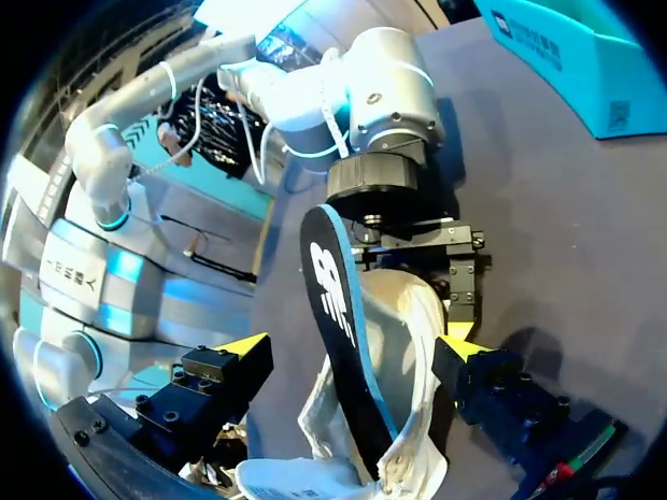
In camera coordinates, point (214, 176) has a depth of 2.149 m.
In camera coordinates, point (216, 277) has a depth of 0.760 m.
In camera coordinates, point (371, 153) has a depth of 0.129 m.
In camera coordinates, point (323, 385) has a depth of 0.145 m.
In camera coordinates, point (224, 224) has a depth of 2.229 m.
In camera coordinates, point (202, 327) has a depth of 0.606 m.
